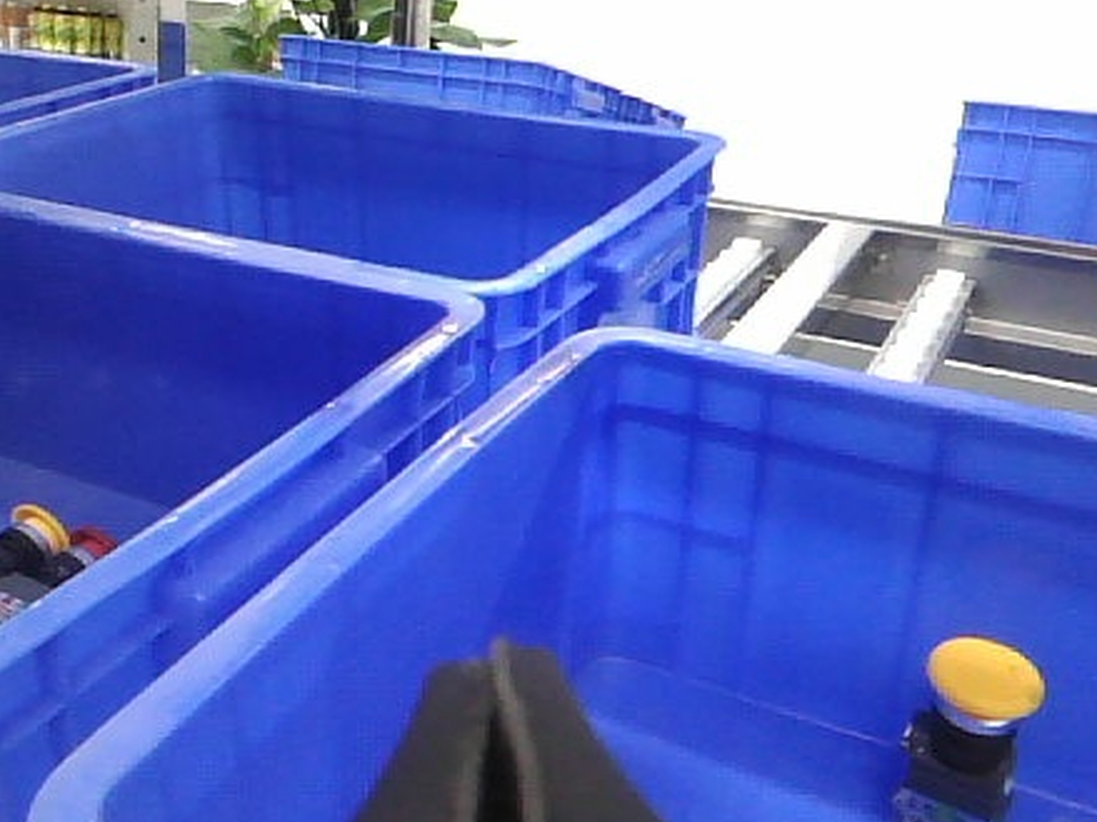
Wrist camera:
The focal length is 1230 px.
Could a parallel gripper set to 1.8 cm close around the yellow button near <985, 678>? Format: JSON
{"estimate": false}

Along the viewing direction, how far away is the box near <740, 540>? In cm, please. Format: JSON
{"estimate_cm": 50.5}

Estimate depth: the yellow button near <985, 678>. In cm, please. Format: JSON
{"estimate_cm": 43.2}

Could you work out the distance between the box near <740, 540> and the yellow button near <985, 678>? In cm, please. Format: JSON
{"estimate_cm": 10.8}

